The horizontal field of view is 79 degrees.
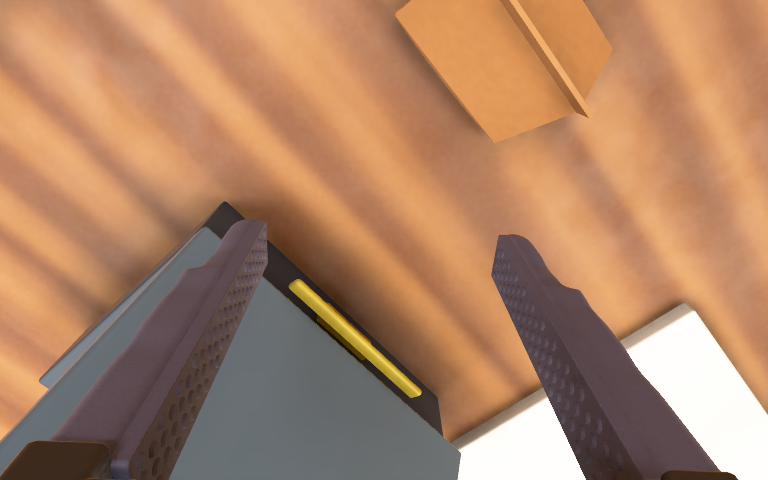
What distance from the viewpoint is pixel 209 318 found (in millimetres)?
108

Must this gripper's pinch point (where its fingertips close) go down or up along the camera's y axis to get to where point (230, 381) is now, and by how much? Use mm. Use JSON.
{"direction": "down", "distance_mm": 56}

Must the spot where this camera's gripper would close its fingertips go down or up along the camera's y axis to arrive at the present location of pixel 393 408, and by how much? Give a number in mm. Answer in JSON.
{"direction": "down", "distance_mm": 90}

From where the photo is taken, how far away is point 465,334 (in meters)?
0.31

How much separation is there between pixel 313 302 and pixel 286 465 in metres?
0.08

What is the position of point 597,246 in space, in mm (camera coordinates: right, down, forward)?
(130, 4, 287)

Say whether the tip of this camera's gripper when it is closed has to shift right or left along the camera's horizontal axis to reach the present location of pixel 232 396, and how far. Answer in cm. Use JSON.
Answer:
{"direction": "left", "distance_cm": 6.2}

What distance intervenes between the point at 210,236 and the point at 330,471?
121 millimetres

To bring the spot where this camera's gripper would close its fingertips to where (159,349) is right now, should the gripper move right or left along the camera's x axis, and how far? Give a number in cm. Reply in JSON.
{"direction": "left", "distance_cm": 4.5}

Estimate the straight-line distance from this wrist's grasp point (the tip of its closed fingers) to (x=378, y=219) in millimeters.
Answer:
112

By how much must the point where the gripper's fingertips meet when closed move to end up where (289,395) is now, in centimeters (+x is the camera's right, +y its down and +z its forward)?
(-4.2, 6.8, 4.6)

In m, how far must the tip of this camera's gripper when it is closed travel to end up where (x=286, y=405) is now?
0.09

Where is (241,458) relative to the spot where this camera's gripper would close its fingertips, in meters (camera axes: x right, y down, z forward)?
(-0.056, 0.083, 0.018)

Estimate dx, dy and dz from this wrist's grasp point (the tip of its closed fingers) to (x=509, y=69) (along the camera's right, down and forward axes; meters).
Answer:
(0.054, -0.076, 0.032)

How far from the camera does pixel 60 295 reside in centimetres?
30.0

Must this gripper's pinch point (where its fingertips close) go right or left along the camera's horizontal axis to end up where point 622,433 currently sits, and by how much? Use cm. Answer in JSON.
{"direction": "right", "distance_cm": 4.4}

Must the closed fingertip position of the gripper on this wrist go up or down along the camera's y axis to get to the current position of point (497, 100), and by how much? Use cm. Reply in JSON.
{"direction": "up", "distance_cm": 6.7}

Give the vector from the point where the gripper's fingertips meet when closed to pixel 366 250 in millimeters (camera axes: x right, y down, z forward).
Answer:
(-10, 3, 119)

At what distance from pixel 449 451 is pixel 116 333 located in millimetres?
194

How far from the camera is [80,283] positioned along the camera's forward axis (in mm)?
297
